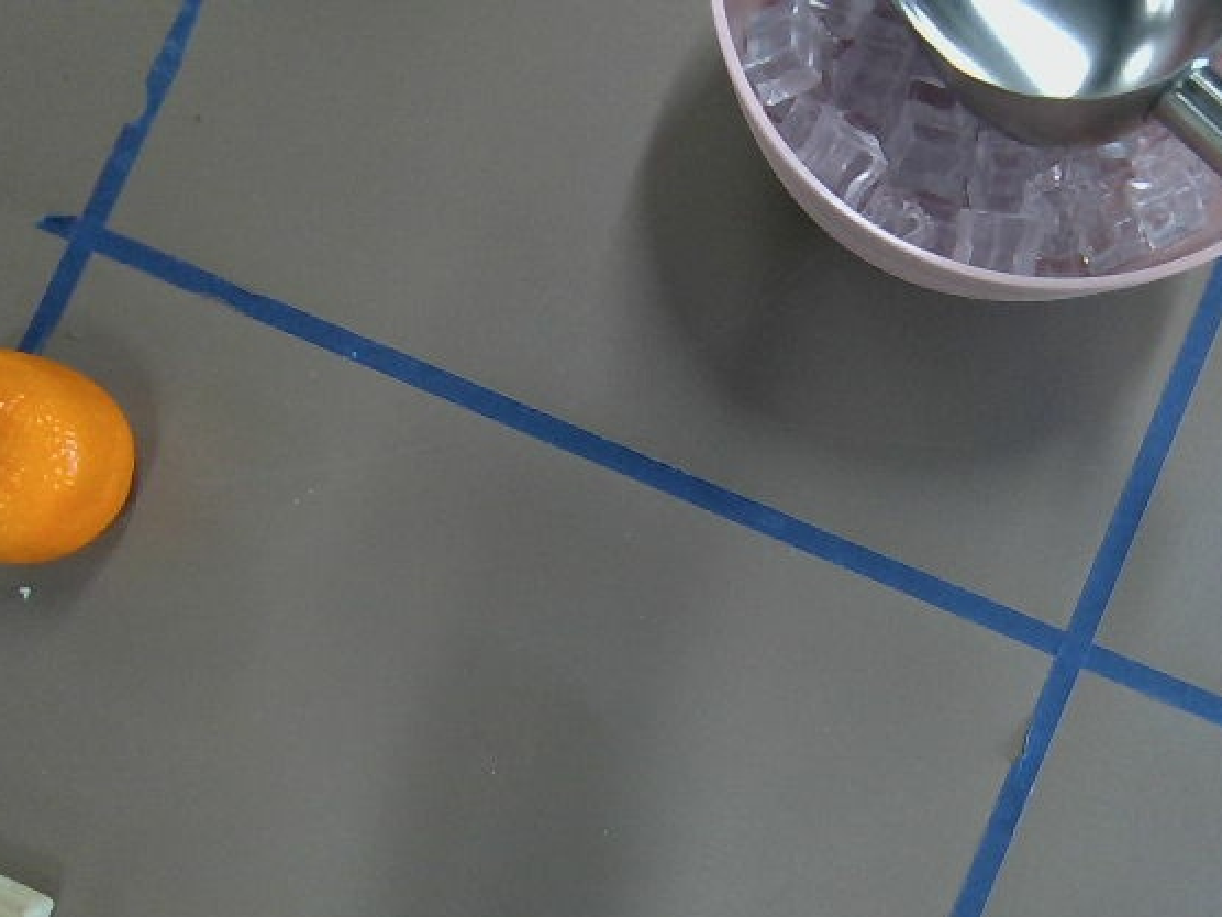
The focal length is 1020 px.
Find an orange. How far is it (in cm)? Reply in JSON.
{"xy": [60, 434], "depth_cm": 33.6}
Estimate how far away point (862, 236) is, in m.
0.305
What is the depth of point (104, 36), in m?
0.387
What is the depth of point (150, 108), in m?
0.385
